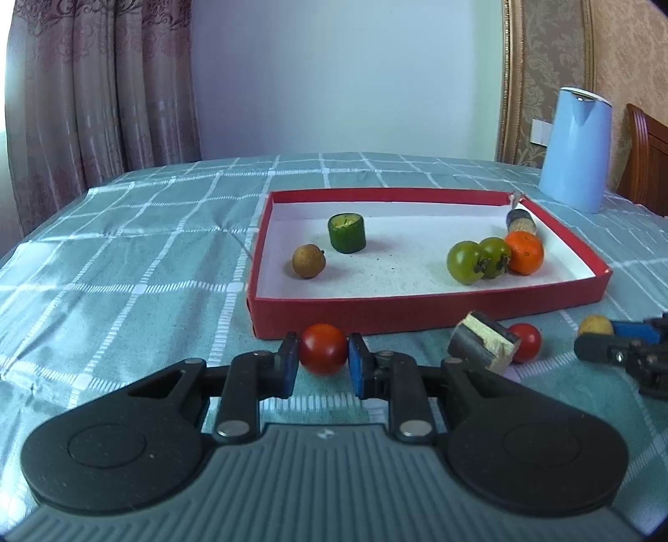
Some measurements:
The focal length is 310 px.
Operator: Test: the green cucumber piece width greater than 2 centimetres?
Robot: Yep
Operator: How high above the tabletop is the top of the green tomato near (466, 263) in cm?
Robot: 3.3 centimetres
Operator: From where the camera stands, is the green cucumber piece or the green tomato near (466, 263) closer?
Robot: The green tomato
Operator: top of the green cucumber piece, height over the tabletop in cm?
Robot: 3.2 centimetres
